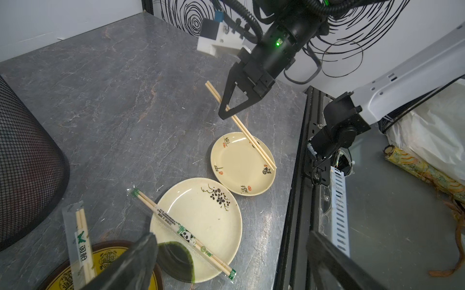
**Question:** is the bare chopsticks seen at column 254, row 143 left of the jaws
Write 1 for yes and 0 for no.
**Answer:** 0

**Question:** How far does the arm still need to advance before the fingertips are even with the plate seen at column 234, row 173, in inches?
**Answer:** 9.0

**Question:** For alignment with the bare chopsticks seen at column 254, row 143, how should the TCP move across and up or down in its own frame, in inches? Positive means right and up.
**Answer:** (1.9, -2.4)

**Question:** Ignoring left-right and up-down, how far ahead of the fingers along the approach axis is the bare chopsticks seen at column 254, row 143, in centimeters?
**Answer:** 24.7

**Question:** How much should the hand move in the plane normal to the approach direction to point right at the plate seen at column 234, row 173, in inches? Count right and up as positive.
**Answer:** (0.3, -4.8)

